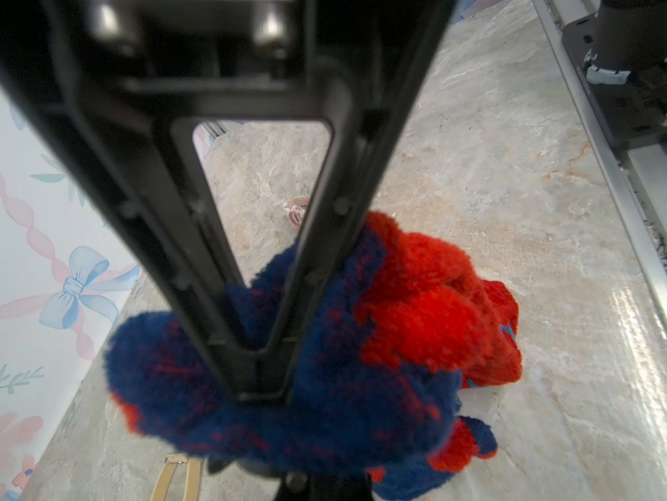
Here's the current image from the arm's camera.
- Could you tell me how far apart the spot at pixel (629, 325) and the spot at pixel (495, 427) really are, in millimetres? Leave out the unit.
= 107
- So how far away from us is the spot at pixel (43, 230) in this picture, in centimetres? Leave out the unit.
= 45.3
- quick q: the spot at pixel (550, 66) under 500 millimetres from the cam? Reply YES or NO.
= YES
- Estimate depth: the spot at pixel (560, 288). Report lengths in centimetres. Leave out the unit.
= 21.5
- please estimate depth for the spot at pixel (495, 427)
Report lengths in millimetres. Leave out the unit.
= 189
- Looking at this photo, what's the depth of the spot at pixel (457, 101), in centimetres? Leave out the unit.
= 37.6
